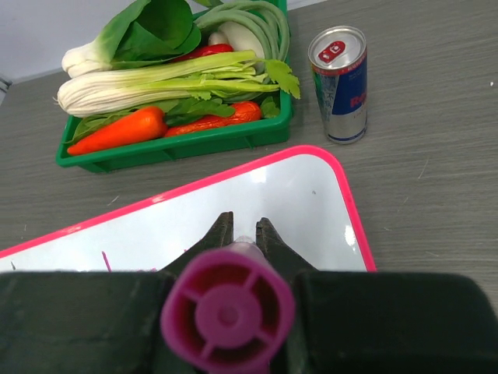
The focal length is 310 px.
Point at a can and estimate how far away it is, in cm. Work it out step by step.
Position in the image: (338, 50)
Edge pixels: (315, 86), (366, 83)
Size in pixels = √((366 − 315)² + (86 − 83)²) = 51 px
True size ≈ 4.9 cm
Distance = focal length × true size ÷ size in pixels = 310 × 4.9 ÷ 51 = 29.8 cm
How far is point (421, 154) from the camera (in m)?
0.34
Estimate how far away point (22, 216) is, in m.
0.54
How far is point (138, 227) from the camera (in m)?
0.21
